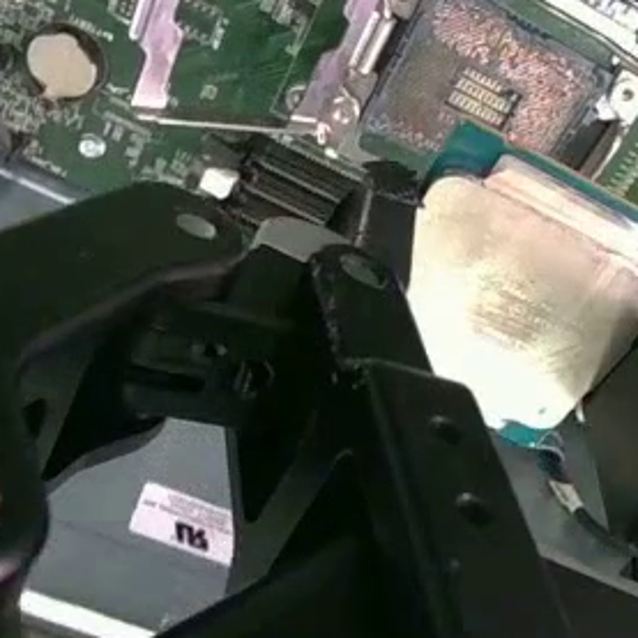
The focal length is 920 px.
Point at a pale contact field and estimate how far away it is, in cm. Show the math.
Position in the image: (487, 70)
Opposite edges: (395, 53), (558, 149)
Size in the image = √((558 - 395)² + (149 - 53)²) = 189 px
Real size ≈ 5.6 cm
Distance = focal length · real size / size in the image = 920 · 5.6 / 189 = 27.3 cm
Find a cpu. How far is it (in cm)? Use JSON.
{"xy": [521, 302], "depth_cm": 14.5}
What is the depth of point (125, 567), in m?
0.208
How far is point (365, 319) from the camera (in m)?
0.102
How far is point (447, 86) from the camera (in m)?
0.265
